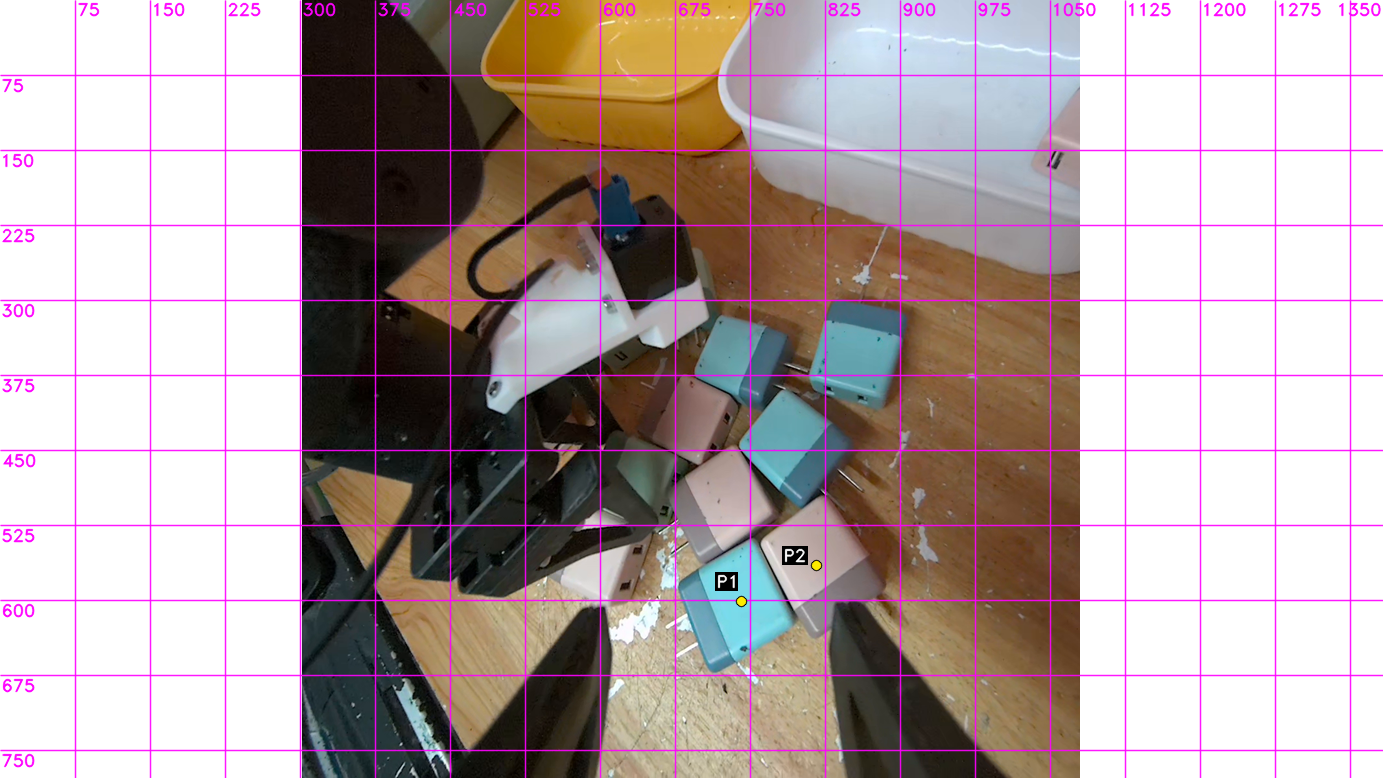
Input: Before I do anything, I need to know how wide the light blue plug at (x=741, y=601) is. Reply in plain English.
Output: The breadth of the light blue plug at (x=741, y=601) is about 4.4 centimetres.
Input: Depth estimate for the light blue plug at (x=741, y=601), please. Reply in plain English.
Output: The light blue plug at (x=741, y=601) has a depth from the camera of 20.4 centimetres.
